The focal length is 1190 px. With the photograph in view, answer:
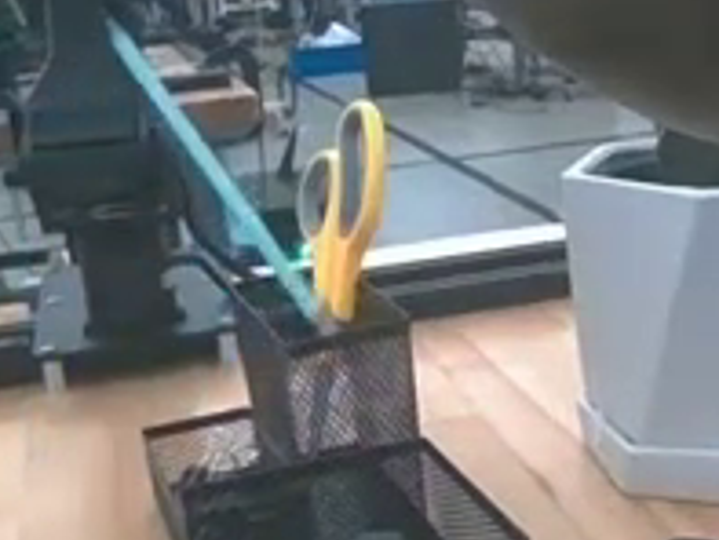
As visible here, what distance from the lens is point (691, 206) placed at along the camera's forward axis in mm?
476

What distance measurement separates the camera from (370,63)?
182.51 inches

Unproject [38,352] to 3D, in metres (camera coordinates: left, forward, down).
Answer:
(0.195, 0.734, 0.052)

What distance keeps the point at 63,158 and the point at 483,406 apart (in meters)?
0.283

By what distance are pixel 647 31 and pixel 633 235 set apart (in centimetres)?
32.9

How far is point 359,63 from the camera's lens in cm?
453.0

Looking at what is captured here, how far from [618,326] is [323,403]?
0.469ft

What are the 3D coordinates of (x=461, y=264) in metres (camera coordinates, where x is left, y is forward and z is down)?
(-0.073, 0.830, -0.003)

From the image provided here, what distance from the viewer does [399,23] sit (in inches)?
182.40

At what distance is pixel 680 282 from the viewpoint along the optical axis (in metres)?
0.486

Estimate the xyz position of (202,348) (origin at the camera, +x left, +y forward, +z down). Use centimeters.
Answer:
(9.9, 76.4, 5.2)

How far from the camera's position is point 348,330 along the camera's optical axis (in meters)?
0.474

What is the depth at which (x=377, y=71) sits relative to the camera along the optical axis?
4656 mm

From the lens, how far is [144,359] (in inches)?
29.50

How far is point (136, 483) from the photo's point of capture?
603mm
